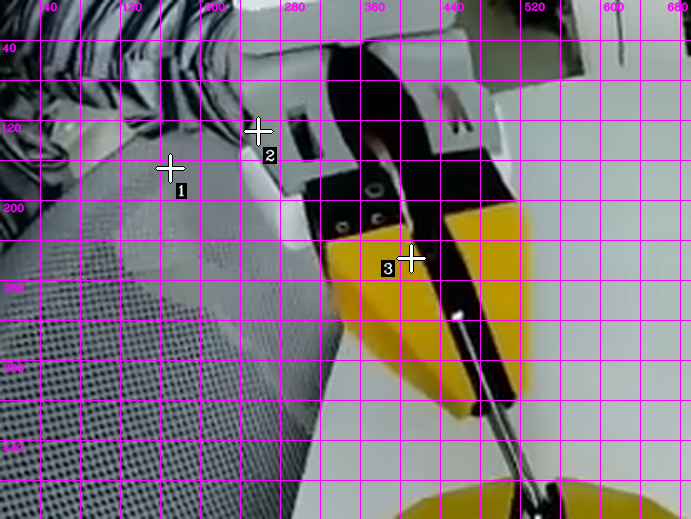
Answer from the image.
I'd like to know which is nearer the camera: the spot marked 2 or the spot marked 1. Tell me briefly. The spot marked 2 sits closer.
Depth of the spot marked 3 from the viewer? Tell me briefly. 129 millimeters from the camera.
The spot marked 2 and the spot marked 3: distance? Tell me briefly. They're about 64 millimeters apart.
